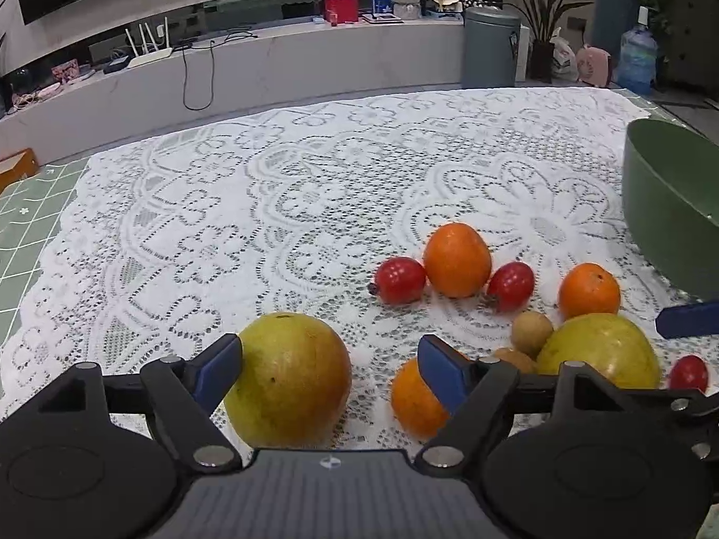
i want the grey bin @ [491, 31] where the red fruit @ [399, 279] is. how far left/right, up/down and forward/back in camera terms?
A) left: 63.3 cm, up: 92.8 cm, back: 110.5 cm
B) right: 63.3 cm, down: 92.8 cm, back: 110.5 cm
C) left: 63.3 cm, down: 92.8 cm, back: 110.5 cm
D) right: 63.3 cm, up: 92.8 cm, back: 110.5 cm
C) left: 63.3 cm, down: 92.8 cm, back: 110.5 cm
Would a finger opening of 2 cm be wide enough for the red fruit @ [399, 279]?
A) No
B) Yes
A) No
